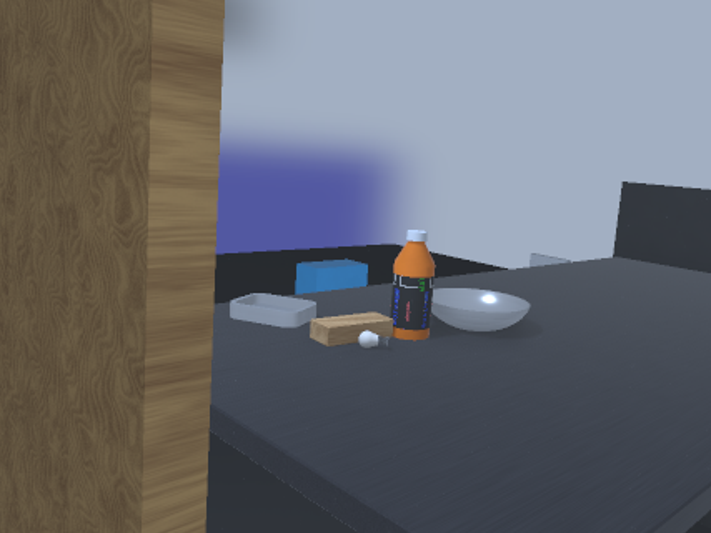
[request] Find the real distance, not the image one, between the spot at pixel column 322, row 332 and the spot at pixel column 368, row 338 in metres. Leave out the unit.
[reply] 0.07
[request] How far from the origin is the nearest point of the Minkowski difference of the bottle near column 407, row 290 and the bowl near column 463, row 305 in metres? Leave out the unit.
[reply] 0.02
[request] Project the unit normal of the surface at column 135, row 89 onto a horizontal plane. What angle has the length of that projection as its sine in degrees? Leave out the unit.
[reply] 90
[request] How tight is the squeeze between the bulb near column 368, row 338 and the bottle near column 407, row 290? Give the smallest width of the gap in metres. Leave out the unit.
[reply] 0.05
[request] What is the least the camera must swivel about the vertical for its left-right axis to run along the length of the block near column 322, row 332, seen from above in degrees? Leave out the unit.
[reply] 35
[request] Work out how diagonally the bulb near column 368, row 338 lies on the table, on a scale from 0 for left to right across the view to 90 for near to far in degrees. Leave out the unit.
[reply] 3
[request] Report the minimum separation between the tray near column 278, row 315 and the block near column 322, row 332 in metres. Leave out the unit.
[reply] 0.06
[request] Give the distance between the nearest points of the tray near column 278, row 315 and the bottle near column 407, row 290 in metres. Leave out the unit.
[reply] 0.13
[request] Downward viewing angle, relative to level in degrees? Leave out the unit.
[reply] 10
